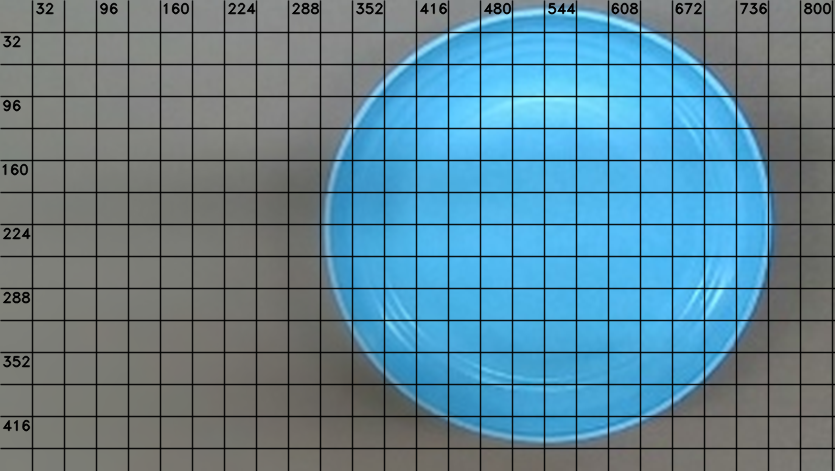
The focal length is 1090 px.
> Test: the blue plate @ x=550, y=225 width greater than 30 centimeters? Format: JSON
{"value": false}
